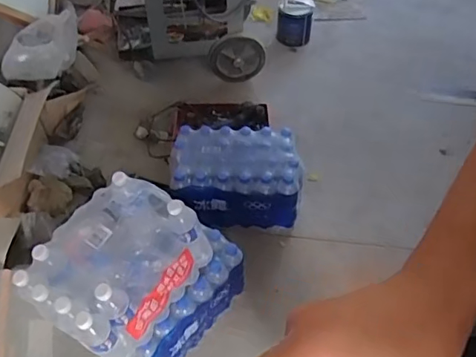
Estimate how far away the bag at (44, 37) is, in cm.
176.0
